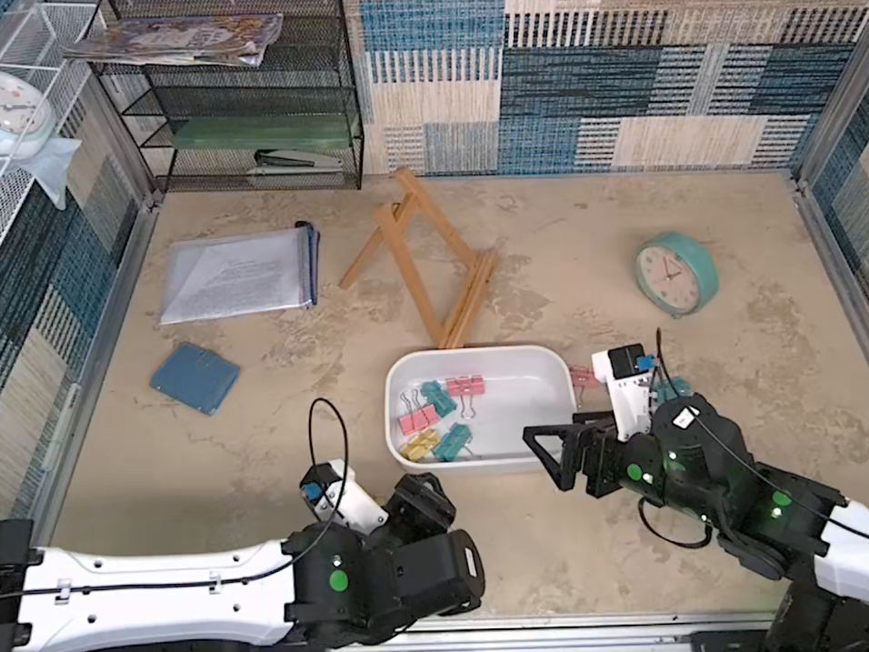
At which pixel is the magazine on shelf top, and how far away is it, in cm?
(167, 39), 89.1 cm
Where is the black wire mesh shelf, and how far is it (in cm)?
(270, 123), 115.0 cm
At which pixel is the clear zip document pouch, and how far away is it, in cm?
(276, 269), 108.9 cm
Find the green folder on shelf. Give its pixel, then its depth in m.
(306, 133), 1.025 m
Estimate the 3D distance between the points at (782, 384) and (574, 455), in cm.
46.1
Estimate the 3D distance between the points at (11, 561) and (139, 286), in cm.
70.1
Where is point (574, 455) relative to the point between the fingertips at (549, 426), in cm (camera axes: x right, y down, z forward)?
1.1, 0.1, -10.1
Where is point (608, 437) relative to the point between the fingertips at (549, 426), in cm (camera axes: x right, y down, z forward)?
4.3, -1.6, -10.2
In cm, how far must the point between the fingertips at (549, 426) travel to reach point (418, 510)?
18.0
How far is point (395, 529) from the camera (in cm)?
67.2
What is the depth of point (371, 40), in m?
1.048
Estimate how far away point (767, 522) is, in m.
0.579
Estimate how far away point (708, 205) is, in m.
1.196
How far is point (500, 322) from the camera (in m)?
1.044
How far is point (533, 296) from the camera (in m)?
1.071
